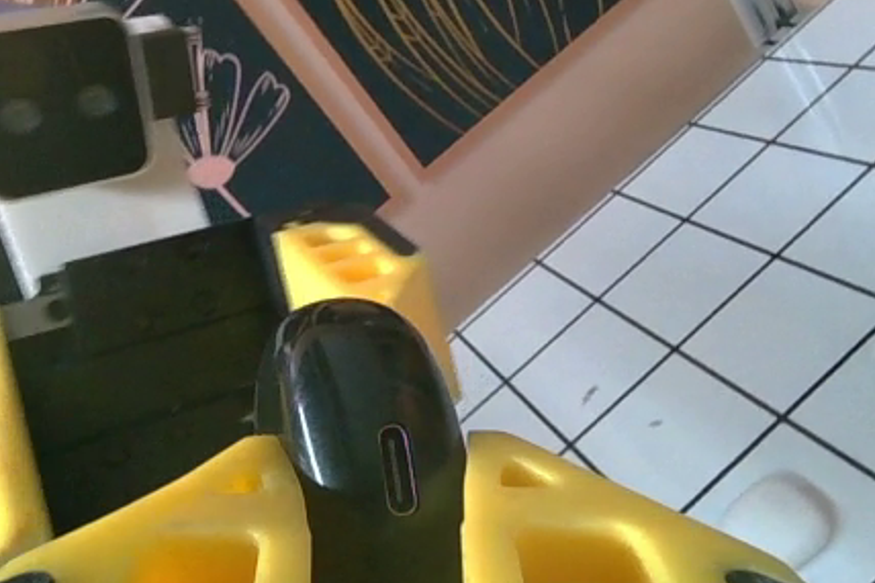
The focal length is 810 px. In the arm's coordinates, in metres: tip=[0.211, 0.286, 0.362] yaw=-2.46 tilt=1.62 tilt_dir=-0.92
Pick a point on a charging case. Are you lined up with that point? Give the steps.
Charging case: pixel (373, 475)
Spot straight below the gripper: (385, 486)
Offset right in the image ≈ 0.005 m
Offset up in the image ≈ -0.010 m
Image right, in the arm's axes = (cos(yaw), sin(yaw)) = (cos(-2.46), sin(-2.46)) = (-0.777, -0.630)
Image up, in the arm's axes = (-sin(yaw), cos(yaw)) = (0.630, -0.777)
Move = offset right × image right + offset up × image up = 0.005 × (-0.777, -0.630) + (-0.010) × (0.630, -0.777) = (-0.010, 0.005) m
Target = tip + move = (0.211, 0.286) + (-0.010, 0.005) = (0.201, 0.291) m
Length of the move = √((-0.010)² + 0.005²) = 0.011 m
Lined up (within 0.02 m)? 0.011 < 0.02, so yes
